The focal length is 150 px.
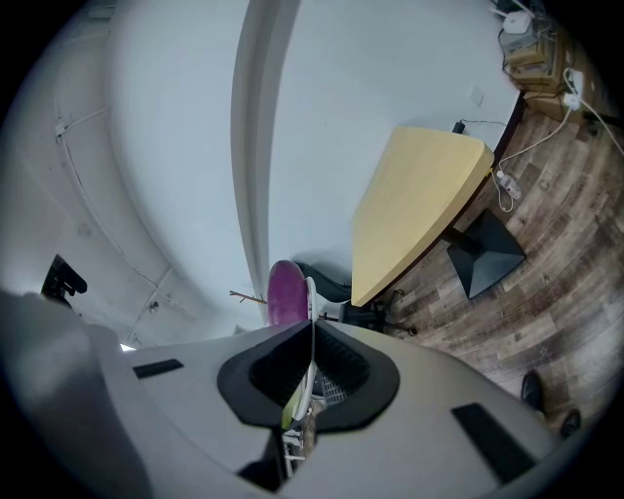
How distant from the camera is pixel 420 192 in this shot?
0.301 meters

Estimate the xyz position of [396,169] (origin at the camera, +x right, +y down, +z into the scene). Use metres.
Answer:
(0.301, -0.291, 0.460)

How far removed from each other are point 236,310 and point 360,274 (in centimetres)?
322.0

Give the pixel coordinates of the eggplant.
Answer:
(285, 291)

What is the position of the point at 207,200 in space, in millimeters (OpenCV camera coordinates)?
(-756, -342, 880)

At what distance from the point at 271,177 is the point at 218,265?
1243 millimetres

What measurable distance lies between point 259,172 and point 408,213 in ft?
2.838

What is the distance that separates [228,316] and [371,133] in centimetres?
447.4

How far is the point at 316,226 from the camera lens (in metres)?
1.067

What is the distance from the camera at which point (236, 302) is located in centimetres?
244.6

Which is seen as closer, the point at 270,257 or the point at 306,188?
the point at 306,188

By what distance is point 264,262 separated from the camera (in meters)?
1.557

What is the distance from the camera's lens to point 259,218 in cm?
112.0

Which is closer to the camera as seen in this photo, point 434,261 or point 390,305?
point 434,261

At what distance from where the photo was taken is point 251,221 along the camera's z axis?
1148mm

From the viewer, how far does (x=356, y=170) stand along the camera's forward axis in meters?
0.727

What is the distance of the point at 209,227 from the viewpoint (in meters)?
1.086

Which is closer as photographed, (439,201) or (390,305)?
(439,201)
